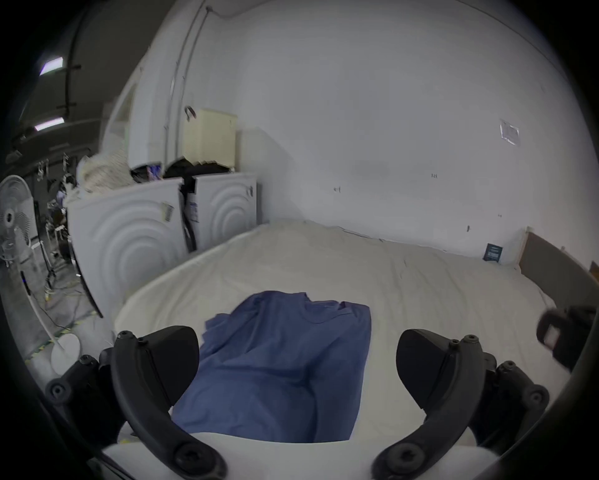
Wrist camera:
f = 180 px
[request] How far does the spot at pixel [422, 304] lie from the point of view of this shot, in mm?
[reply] 464 mm
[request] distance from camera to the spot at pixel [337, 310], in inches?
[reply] 17.0 in
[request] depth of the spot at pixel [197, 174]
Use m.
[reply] 0.829 m
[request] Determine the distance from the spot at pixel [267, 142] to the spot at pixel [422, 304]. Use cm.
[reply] 144.2 cm
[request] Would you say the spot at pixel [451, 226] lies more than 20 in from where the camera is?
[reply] yes
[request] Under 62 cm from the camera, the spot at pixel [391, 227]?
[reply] no
